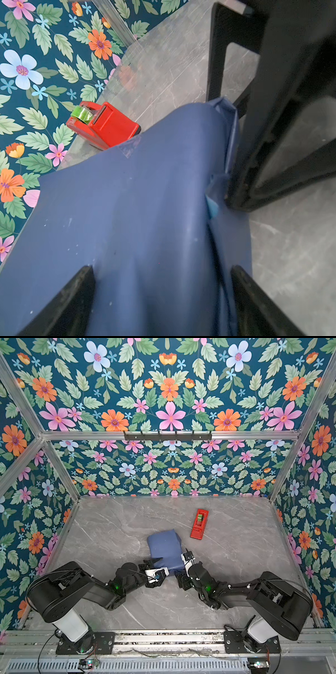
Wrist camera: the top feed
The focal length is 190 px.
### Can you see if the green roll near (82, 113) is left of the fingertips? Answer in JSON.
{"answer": true}

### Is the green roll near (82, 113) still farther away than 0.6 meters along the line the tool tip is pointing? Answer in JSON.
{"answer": false}

